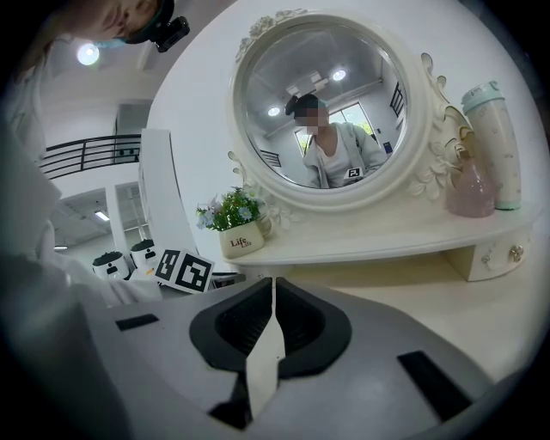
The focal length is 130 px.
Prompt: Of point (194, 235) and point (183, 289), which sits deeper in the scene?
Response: point (194, 235)

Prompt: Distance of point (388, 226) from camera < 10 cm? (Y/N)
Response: N

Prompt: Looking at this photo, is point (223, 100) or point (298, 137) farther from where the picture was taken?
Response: point (223, 100)

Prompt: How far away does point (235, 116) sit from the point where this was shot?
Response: about 34.6 cm

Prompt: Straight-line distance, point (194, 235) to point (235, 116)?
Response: about 83.5 cm

